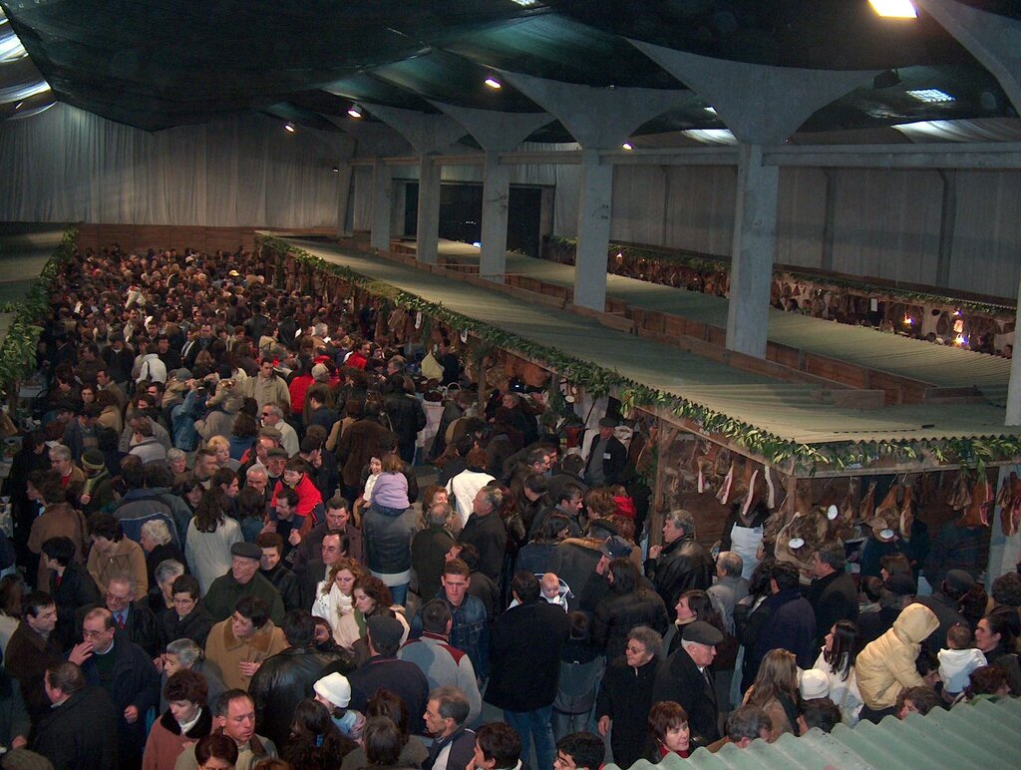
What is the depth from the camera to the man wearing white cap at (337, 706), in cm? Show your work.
Opposite edges: (316, 681), (360, 739)
Real size across the view ≈ 33.3 cm
Size in the image = √((360 − 316)² + (739 − 681)²) = 73 px
Focal length ≈ 1180 px
Distance = focal length × real size / size in the image = 1180 × 33.3 / 73 = 538.3 cm
